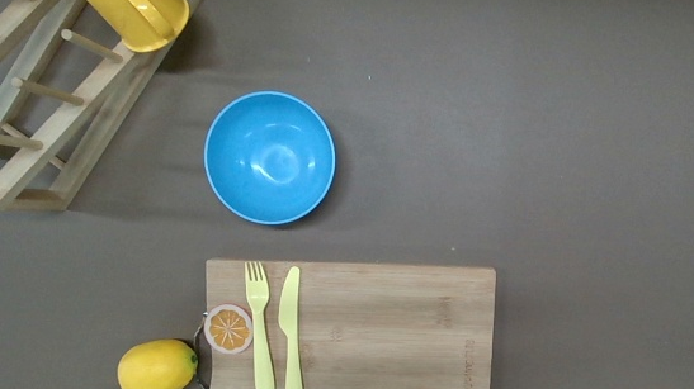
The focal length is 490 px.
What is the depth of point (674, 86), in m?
0.548
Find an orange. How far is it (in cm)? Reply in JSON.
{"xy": [226, 327], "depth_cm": 56.2}
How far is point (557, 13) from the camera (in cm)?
53.8
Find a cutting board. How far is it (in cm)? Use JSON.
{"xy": [396, 338], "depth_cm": 56.8}
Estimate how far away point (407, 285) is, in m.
0.562
